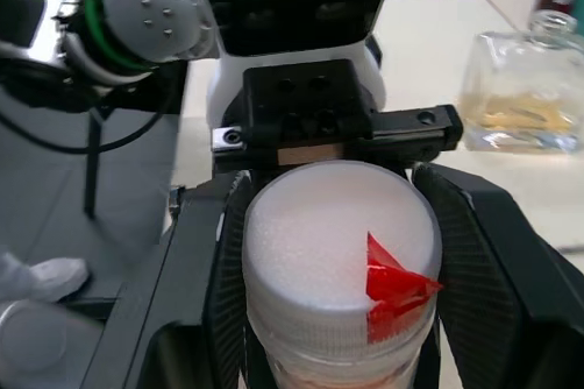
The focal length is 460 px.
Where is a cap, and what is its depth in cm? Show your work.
Location: (314, 221)
Edges: (342, 161), (342, 377)
Size in pixels = 377 - 161 = 216 px
Real size ≈ 4.2 cm
Depth = focal length · real size / size in pixels = 460 · 4.2 / 216 = 8.9 cm
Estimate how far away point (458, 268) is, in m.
0.074
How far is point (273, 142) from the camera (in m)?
0.118
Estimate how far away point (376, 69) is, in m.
0.152
